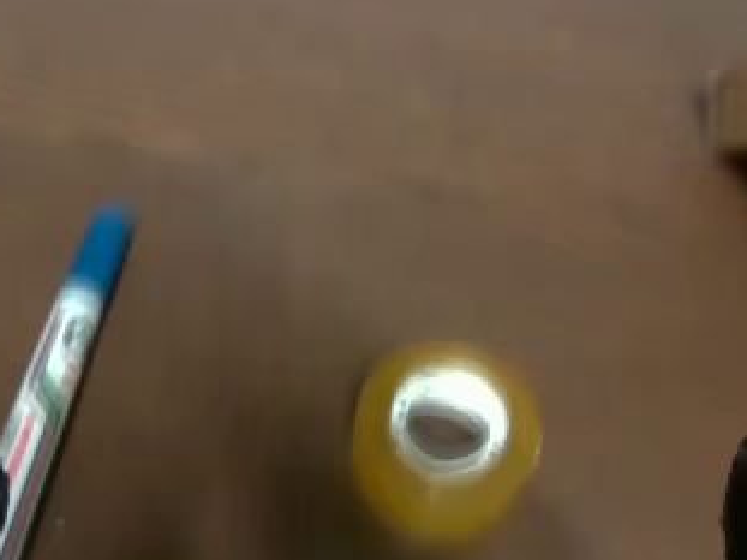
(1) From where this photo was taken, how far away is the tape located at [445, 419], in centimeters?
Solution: 25.5
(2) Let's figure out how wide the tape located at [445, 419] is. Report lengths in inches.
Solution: 2.1
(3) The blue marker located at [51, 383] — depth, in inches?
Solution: 9.0
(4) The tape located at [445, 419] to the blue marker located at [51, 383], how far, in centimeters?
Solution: 12.3
